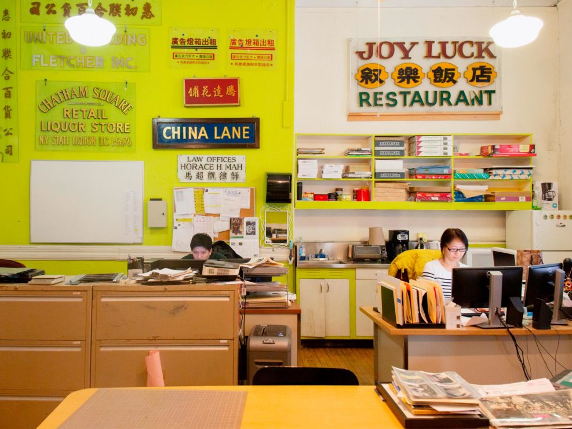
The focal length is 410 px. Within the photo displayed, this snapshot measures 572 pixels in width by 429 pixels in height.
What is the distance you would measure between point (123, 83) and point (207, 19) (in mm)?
1176

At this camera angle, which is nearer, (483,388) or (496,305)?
(483,388)

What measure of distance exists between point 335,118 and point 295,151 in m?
0.77

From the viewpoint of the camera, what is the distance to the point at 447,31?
219 inches

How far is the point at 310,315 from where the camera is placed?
16.4 ft

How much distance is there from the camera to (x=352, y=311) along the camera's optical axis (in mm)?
5008

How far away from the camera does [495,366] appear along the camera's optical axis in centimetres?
259

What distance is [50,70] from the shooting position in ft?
15.0

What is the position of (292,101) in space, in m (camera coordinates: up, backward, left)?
(1.26, -4.60, -0.07)

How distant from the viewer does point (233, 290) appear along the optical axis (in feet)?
7.70

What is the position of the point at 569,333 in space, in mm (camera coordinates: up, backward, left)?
(-754, -2622, -1802)

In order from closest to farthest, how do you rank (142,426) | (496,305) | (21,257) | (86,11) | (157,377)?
(142,426) → (157,377) → (496,305) → (86,11) → (21,257)

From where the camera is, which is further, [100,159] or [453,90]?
[453,90]

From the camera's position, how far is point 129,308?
2304 millimetres

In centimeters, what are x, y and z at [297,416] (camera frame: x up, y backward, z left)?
(-67, -138, -4)

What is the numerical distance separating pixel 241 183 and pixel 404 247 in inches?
88.6

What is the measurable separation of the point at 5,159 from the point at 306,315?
12.6 feet

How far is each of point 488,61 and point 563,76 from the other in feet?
3.23

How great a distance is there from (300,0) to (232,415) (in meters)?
5.32

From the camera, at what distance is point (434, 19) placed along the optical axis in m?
5.56

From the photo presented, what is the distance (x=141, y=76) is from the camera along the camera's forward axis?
15.1 ft

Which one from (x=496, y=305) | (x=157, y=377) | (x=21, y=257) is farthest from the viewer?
(x=21, y=257)

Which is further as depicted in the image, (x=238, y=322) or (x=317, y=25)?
(x=317, y=25)
